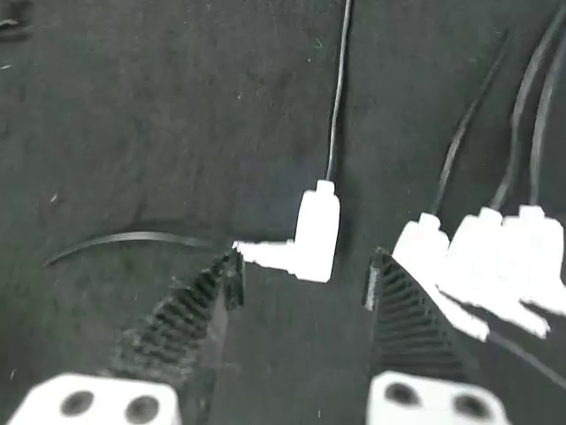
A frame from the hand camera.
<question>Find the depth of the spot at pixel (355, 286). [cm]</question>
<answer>Approximately 25.7 centimeters.</answer>
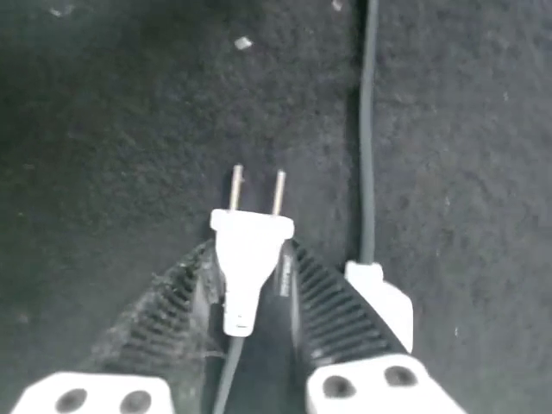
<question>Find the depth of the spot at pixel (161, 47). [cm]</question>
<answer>Approximately 10.8 centimeters.</answer>
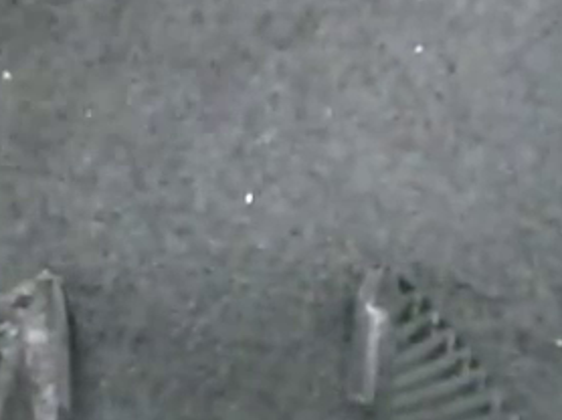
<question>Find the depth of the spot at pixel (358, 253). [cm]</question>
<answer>Approximately 12.2 centimeters.</answer>
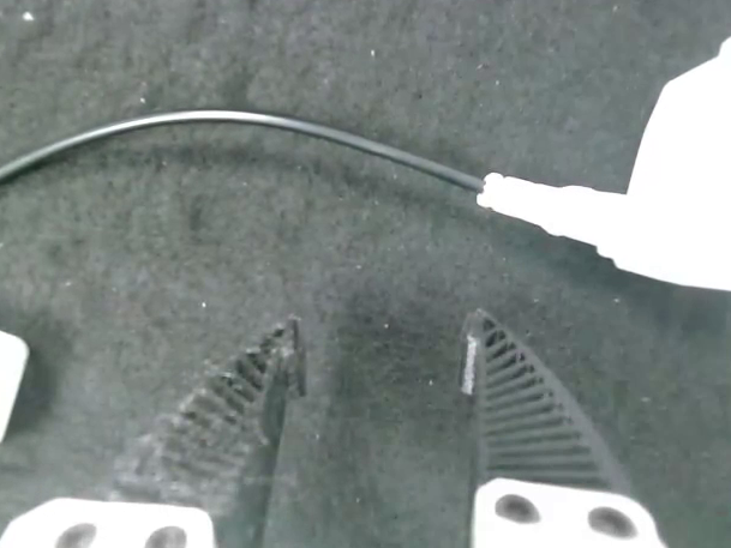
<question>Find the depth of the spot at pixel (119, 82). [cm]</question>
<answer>Approximately 13.5 centimeters.</answer>
